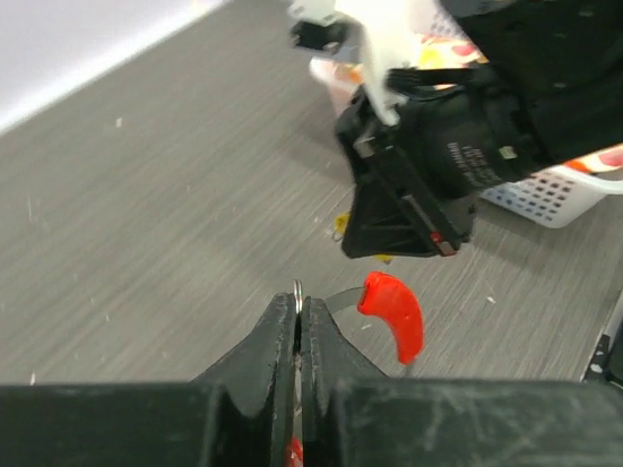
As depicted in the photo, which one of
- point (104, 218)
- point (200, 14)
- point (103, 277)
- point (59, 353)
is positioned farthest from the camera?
point (200, 14)

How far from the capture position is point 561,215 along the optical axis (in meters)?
0.491

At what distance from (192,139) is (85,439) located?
61.1cm

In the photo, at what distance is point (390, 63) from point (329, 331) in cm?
17.9

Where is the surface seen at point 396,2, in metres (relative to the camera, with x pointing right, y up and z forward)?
(0.041, 0.112, 0.241)

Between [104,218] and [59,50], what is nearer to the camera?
[104,218]

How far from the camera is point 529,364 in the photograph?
1.392 feet

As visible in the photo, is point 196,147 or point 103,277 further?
point 196,147

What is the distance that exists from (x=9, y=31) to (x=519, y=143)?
64.0 centimetres

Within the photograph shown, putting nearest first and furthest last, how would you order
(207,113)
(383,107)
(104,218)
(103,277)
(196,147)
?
(383,107), (103,277), (104,218), (196,147), (207,113)

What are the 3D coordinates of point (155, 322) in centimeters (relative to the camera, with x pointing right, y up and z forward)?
(-14.5, -8.3, 44.9)

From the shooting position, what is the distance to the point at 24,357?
0.424 meters

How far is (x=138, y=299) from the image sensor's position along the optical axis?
1.523 ft

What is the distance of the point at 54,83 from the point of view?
2.210 feet

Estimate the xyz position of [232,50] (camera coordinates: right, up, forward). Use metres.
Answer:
(-0.120, 0.277, 0.745)

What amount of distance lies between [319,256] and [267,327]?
1.272ft

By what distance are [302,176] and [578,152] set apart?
37.5 centimetres

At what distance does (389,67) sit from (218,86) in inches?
19.13

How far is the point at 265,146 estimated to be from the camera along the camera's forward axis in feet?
1.987

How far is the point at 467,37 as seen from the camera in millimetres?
193

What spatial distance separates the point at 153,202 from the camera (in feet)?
1.790

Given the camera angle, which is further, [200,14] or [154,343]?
[200,14]

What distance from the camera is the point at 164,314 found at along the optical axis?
1.488ft
